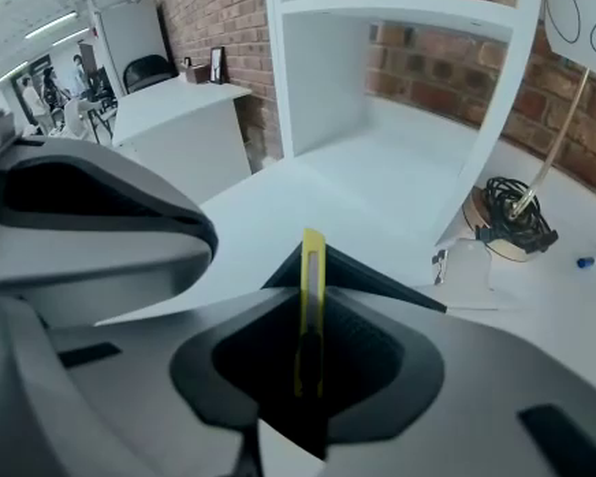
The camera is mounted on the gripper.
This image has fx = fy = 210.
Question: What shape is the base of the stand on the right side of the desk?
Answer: The base of the stand is round.

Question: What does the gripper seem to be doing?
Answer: It seems to be handling a yellow utility knife at a white desk.

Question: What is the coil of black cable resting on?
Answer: The black cable is resting on the round base of a stand.

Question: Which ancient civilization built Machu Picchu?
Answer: Machu Picchu was built by the Inca civilization.

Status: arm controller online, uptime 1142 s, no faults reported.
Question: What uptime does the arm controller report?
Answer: 1142 s

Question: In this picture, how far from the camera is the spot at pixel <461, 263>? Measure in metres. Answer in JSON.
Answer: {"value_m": 0.186}

